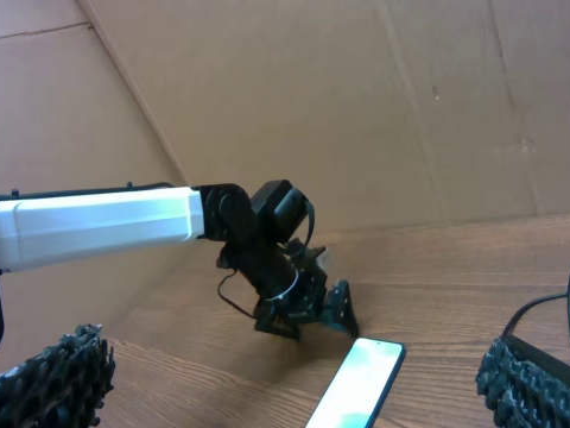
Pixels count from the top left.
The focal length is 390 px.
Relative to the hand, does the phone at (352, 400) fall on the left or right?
right
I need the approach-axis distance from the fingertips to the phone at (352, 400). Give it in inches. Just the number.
10
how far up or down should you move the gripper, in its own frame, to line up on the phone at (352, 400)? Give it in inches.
13 down
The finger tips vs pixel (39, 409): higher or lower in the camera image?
higher
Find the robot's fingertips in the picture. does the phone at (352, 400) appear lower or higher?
lower
